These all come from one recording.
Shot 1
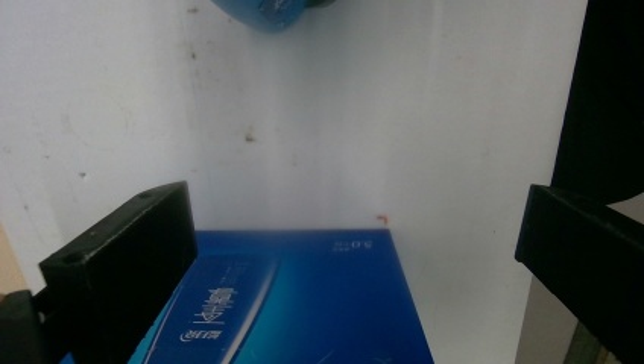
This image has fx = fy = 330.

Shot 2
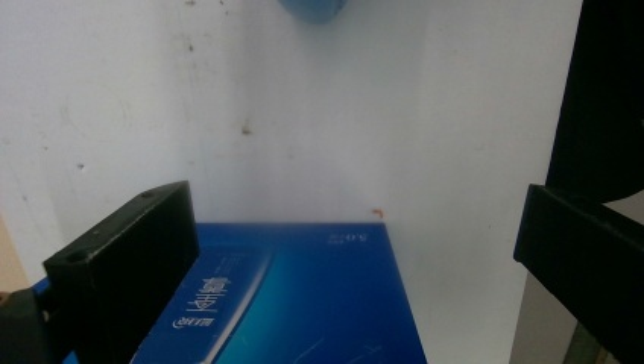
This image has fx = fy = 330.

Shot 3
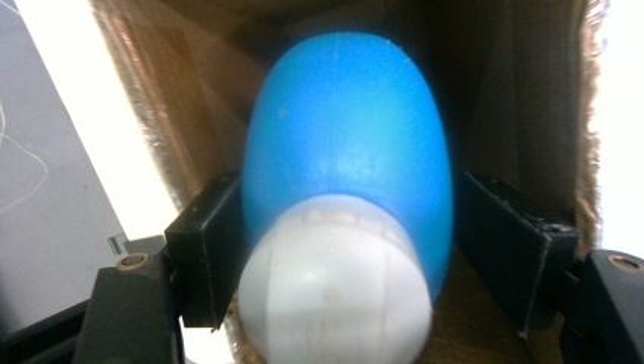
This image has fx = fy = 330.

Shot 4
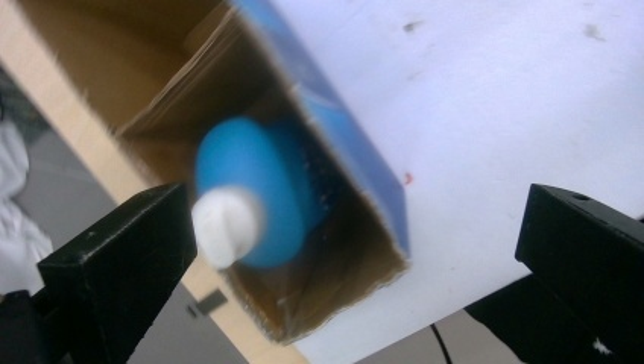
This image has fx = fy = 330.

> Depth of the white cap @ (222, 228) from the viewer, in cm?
13.6 centimetres
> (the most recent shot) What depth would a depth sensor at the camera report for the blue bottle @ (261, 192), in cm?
16.0 centimetres
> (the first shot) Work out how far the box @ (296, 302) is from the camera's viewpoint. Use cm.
20.7 centimetres
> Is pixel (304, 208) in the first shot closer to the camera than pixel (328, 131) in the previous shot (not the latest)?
no
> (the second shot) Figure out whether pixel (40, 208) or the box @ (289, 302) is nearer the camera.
the box @ (289, 302)
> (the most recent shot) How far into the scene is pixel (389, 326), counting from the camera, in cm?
35.7 centimetres
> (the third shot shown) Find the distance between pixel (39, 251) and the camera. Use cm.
120.1 centimetres
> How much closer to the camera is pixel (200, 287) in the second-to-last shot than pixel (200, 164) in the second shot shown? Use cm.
21.6 centimetres
